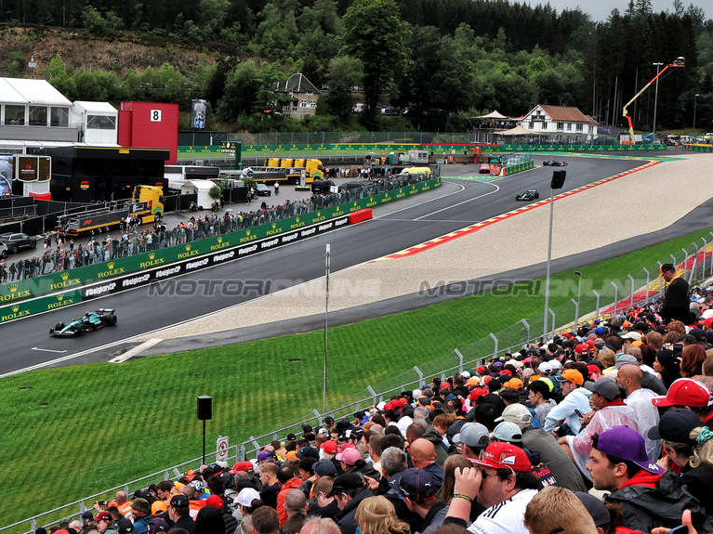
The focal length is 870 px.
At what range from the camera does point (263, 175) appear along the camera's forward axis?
63.0 metres

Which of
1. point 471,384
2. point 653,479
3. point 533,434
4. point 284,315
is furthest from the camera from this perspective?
point 284,315

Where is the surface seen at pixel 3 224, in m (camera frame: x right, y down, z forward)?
(-18.53, -2.23, 46.58)

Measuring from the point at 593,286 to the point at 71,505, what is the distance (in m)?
23.2

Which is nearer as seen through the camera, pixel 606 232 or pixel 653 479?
pixel 653 479

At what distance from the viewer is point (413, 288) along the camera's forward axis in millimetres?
38223

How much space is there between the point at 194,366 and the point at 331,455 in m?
18.8

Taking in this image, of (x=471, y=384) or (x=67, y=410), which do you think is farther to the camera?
(x=67, y=410)

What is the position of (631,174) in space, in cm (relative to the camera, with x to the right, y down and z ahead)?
(2140, -723, 6653)

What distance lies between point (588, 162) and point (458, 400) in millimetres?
69445

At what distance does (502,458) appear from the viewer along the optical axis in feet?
18.3

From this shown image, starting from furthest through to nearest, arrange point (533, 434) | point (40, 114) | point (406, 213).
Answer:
point (40, 114), point (406, 213), point (533, 434)

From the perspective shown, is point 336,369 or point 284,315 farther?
point 284,315

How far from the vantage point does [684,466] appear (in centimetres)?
510

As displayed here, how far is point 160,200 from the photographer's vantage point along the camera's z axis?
1970 inches

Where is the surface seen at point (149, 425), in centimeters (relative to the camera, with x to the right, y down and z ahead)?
(-571, 439, 2410)

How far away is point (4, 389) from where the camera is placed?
2727 cm

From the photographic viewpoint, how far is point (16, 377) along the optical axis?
28582mm

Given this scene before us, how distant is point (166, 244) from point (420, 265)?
12.0m

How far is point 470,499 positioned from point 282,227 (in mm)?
41392

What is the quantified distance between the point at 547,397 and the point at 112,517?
645cm

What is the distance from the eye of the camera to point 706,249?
29.2 meters

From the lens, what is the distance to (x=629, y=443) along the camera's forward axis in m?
5.12
